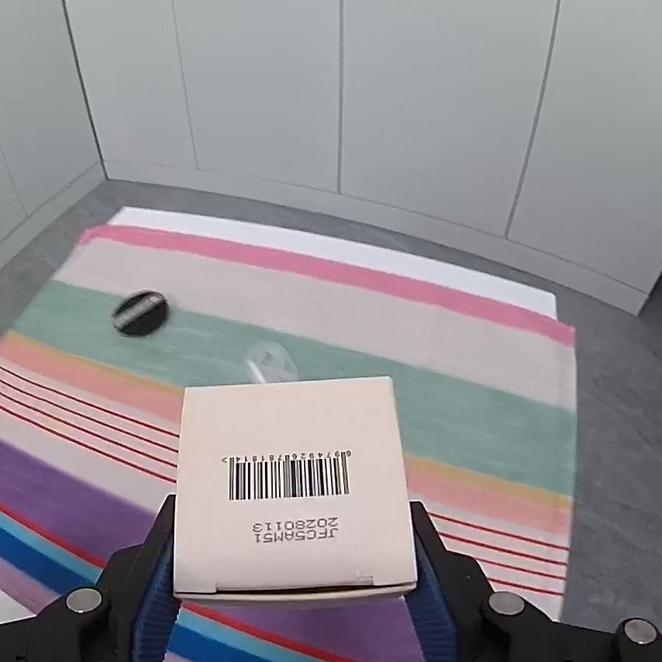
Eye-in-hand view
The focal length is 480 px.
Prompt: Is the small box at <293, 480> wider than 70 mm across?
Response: No

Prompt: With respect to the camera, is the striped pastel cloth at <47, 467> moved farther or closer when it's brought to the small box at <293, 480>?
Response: closer

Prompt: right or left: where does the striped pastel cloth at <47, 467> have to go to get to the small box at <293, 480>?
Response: right

